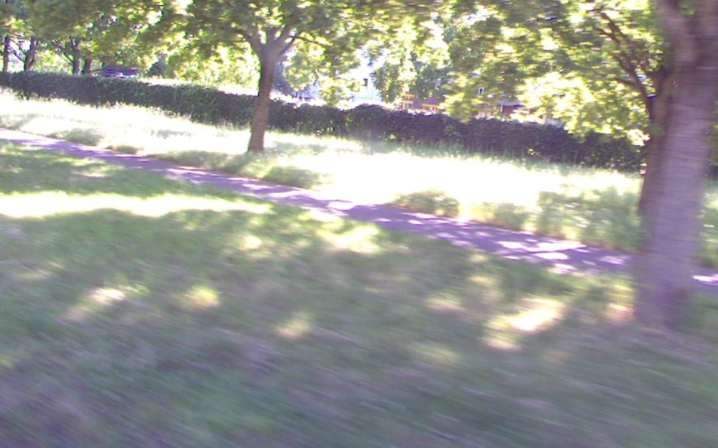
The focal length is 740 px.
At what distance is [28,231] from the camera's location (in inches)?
282

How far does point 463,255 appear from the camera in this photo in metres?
8.35

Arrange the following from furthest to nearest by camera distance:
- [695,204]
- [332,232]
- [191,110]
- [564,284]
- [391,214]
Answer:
[191,110], [391,214], [332,232], [564,284], [695,204]

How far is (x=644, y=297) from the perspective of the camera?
5660 mm

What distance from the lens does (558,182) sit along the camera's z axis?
23.6m

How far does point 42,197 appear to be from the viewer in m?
9.42

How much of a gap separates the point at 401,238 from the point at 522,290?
254cm

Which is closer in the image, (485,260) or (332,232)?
(485,260)

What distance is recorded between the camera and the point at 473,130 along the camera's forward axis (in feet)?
118

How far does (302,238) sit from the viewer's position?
845cm

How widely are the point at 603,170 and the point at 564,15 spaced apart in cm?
1943

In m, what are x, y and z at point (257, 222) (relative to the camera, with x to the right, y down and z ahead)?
(-1.19, -0.03, 9.09)

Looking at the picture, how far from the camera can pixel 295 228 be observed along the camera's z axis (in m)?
9.08

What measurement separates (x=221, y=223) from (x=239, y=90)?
39.2 m

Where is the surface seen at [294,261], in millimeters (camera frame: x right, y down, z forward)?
(-582, 328, 7101)

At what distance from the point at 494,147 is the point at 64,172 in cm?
2581

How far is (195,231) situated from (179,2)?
5.04m

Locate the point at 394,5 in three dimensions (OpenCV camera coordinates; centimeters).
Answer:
(68, -395, 1364)

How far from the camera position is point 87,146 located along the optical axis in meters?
21.4

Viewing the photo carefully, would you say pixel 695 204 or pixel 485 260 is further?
pixel 485 260

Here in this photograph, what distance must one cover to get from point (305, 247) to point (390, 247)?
1.06m

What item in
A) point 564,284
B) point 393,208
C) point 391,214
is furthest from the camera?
point 393,208

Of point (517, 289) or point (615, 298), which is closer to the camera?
point (615, 298)
